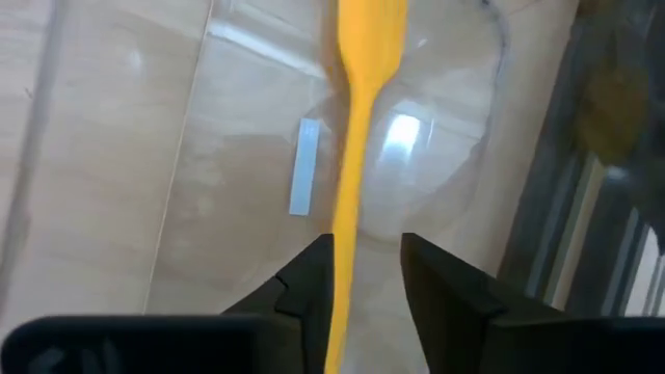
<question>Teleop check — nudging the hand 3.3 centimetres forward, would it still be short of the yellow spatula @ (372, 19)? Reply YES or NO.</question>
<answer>YES.</answer>
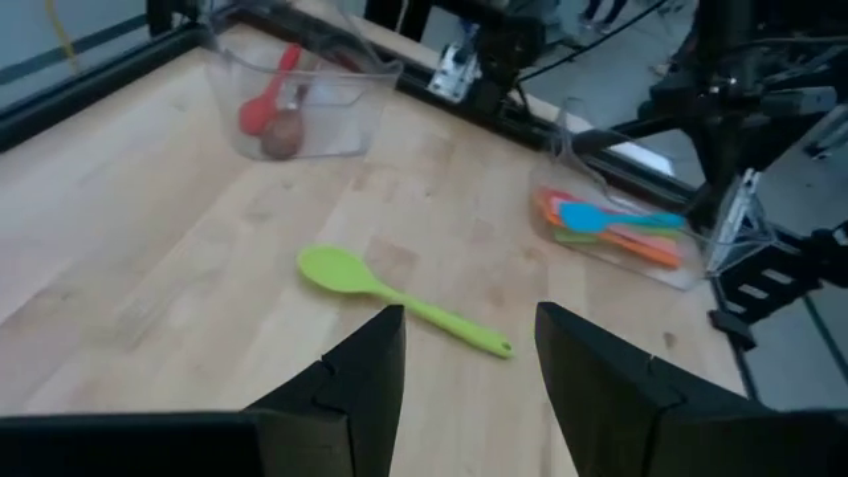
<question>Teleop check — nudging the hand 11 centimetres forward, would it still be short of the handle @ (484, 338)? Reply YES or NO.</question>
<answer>YES.</answer>
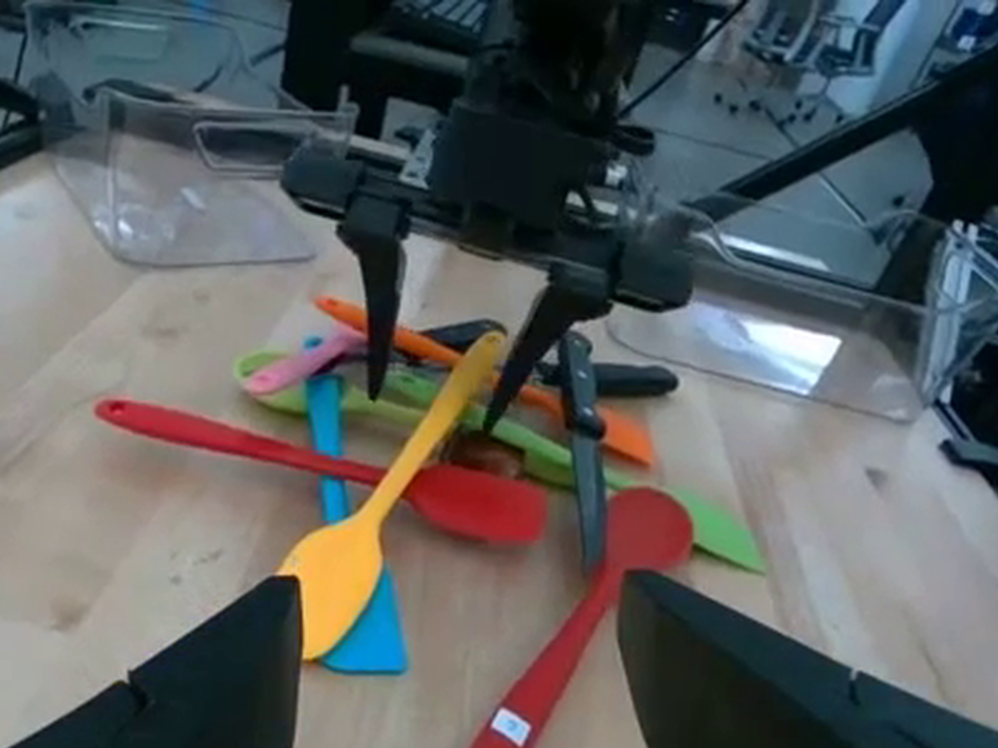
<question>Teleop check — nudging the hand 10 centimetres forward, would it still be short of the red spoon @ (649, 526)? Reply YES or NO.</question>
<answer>YES.</answer>
